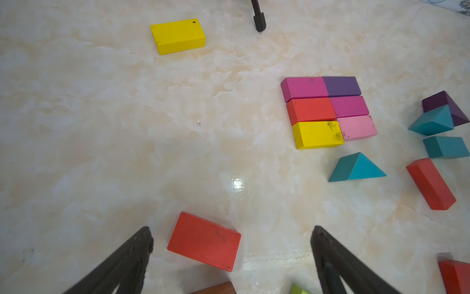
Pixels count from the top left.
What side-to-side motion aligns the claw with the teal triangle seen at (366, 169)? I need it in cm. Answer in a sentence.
Centering the tool tip on the teal triangle seen at (366, 169) calls for a sideways translation of 15.1 cm right.
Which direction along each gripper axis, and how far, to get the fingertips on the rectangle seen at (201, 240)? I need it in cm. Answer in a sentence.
In the gripper frame, the offset from the fingertips to the rectangle seen at (201, 240) is 2.8 cm left, 5.0 cm down and 3.2 cm forward.
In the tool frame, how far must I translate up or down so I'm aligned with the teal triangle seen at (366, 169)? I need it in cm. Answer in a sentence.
The gripper's vertical error to the teal triangle seen at (366, 169), expressed in its own frame, is 2.1 cm down.
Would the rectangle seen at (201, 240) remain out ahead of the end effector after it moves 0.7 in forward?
yes
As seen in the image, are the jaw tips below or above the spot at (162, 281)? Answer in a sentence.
The jaw tips appear above the spot at (162, 281) in the image.
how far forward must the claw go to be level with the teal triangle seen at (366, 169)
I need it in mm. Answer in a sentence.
The teal triangle seen at (366, 169) lies ahead of the gripper tips, along the gripper axis, by 91 mm.
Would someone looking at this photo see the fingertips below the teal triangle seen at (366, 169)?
Yes.
